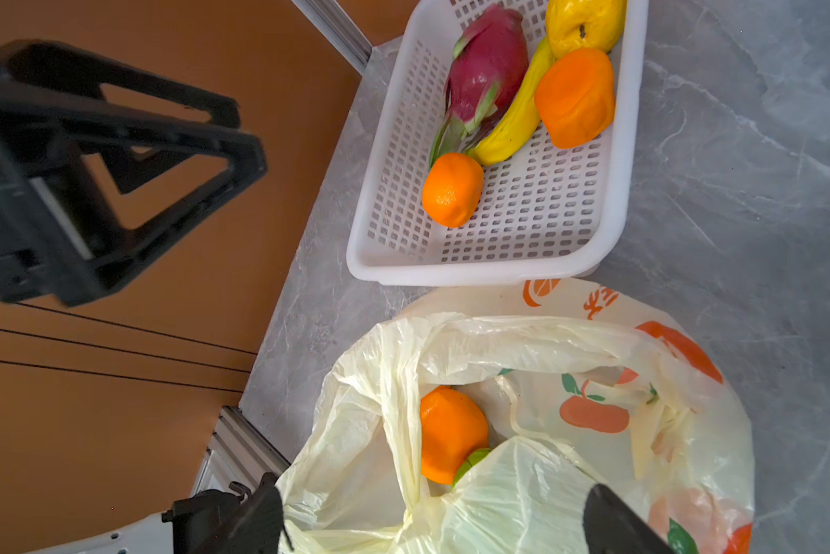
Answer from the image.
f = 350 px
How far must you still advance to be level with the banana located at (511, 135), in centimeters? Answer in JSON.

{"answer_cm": 34.7}

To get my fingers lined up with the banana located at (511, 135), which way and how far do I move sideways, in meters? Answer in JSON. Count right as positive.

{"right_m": 0.090}

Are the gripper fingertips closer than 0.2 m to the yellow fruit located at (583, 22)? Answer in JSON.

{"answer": false}

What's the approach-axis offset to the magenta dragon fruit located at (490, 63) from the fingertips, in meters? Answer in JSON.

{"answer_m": 0.366}

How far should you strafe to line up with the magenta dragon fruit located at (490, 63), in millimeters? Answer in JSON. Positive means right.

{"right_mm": 66}

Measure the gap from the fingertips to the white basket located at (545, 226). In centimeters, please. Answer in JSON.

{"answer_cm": 30.5}

